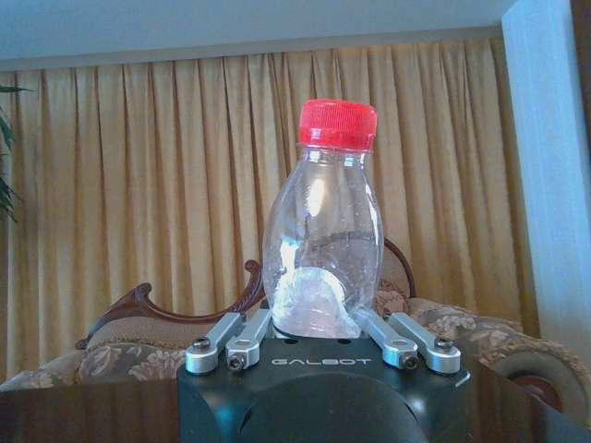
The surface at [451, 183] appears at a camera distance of two hundred thirty-nine centimetres.
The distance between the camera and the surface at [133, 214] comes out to two hundred thirty-eight centimetres.
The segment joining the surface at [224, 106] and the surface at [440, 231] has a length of one hundred sixty-six centimetres.
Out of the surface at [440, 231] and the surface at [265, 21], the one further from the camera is the surface at [440, 231].
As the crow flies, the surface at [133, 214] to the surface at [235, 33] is one hundred thirty centimetres.
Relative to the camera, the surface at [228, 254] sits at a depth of two hundred thirty-five centimetres.
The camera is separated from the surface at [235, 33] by two hundred eleven centimetres.
